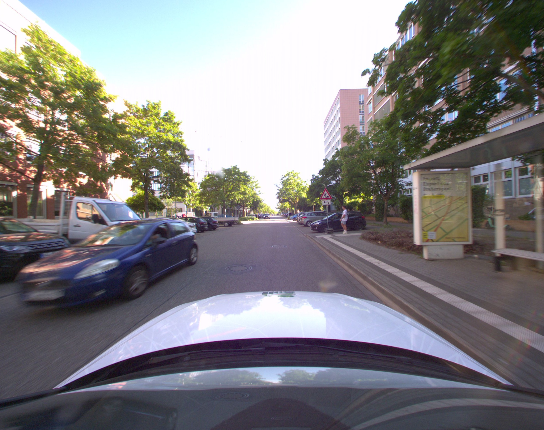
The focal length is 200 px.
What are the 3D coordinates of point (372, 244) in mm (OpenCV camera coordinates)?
(3657, 1170, 7739)

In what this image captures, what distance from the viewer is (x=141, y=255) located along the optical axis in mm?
4143

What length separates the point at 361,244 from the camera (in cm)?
821

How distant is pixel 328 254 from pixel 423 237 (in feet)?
9.79

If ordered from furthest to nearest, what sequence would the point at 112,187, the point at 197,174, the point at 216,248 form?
the point at 197,174 → the point at 112,187 → the point at 216,248

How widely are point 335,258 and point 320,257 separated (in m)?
0.68

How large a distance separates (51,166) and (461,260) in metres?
23.0

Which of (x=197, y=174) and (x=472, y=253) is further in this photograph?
(x=197, y=174)

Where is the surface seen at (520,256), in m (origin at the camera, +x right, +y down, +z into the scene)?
(4.41, 0.75, 3.66)

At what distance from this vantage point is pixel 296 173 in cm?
4920

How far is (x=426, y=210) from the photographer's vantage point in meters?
5.23

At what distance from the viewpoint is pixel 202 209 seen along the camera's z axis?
50.5 metres

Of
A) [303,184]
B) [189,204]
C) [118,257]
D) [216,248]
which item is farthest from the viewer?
[303,184]

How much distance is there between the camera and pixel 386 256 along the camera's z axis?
584 centimetres

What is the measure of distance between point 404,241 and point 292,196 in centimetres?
4739

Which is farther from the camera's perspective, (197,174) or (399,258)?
(197,174)

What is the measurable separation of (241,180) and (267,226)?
12.0 meters

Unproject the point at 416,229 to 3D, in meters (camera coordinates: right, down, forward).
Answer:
(3.66, 0.40, 5.28)

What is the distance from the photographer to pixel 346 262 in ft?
18.3

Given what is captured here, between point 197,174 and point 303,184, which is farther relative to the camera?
point 197,174

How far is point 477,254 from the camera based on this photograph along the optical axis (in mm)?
5200

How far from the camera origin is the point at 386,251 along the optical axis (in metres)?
6.48

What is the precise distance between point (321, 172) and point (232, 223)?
530 inches
